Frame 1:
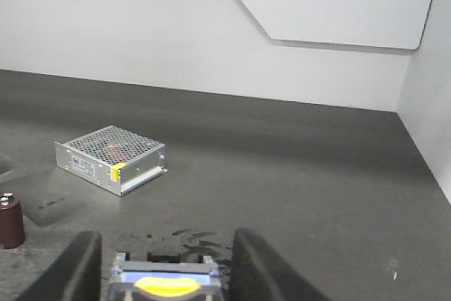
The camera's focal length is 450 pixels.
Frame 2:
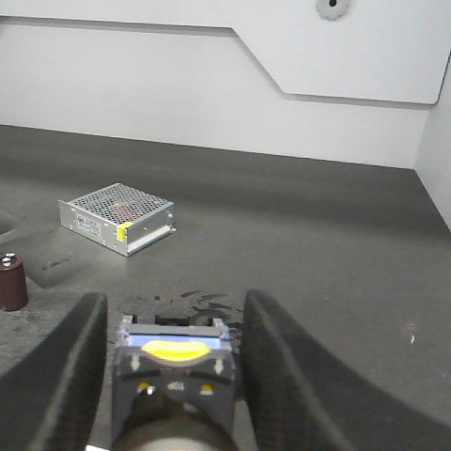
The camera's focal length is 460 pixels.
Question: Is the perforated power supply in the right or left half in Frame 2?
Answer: left

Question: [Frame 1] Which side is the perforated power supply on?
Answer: left

